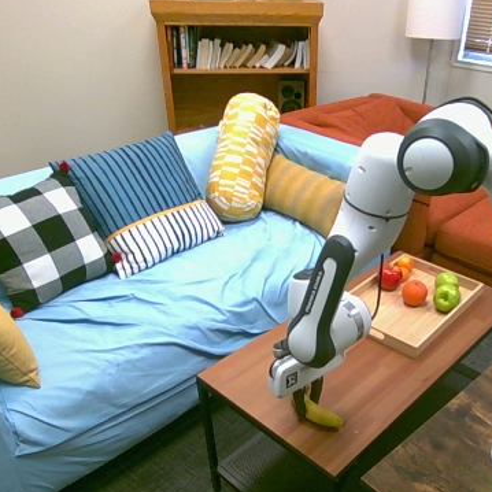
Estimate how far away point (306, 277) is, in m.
1.057
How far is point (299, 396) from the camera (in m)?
1.176
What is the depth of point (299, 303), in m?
1.058
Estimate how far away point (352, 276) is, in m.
0.901
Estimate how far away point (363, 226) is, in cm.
88.8
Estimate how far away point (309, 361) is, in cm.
98.6
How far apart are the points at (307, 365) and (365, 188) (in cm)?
42.9
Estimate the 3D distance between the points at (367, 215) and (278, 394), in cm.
42.7
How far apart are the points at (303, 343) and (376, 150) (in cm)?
35.3
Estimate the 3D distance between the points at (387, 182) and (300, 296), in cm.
30.0
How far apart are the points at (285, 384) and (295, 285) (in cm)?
21.0
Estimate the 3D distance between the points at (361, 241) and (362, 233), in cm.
1.4
